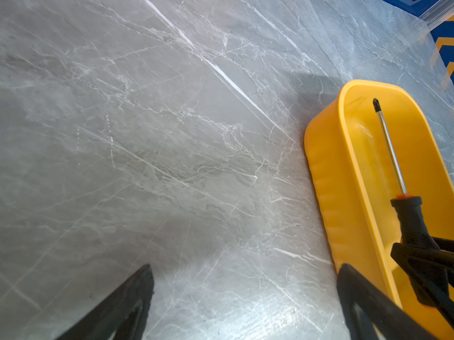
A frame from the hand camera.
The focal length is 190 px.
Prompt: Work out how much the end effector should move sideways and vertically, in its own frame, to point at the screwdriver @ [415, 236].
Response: Right: 16.4 centimeters, down: 5.2 centimeters.

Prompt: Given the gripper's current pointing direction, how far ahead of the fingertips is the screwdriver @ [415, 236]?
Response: 7.3 centimeters.

